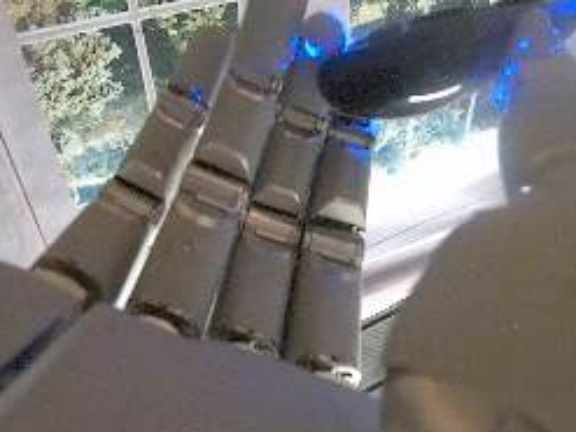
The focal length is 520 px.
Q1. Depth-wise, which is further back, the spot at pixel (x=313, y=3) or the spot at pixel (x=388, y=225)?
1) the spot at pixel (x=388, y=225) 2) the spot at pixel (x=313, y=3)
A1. 1

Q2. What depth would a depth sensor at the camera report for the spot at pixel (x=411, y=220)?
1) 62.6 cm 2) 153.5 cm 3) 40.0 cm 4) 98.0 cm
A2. 4

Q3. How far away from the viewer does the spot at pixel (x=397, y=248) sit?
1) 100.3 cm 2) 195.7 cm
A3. 1

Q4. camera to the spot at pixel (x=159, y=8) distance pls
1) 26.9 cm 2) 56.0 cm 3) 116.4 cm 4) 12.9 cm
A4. 2

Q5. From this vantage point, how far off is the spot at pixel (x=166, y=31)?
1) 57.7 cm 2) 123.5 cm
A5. 1

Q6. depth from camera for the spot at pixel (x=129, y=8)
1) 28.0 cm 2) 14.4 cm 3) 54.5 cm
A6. 3

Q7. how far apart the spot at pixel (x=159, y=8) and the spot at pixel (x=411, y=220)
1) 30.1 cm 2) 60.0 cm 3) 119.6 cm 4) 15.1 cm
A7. 2

